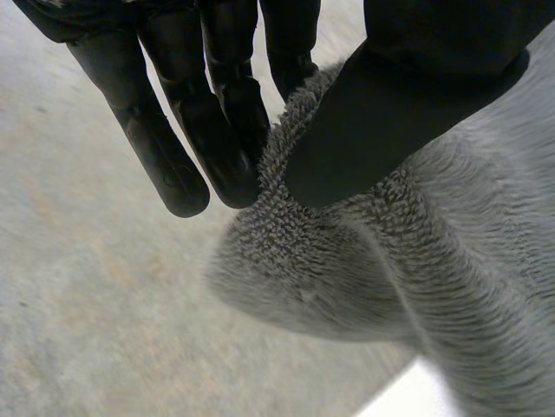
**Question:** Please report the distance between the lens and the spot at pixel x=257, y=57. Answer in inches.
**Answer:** 27.1 in

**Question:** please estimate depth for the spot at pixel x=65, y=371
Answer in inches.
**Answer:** 20.5 in

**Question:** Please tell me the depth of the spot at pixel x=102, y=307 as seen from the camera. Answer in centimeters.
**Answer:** 54.7 cm

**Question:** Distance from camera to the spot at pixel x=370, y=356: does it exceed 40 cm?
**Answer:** yes

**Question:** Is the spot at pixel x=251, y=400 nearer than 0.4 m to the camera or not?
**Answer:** no

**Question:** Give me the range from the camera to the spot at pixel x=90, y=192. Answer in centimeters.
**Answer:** 57.4 cm

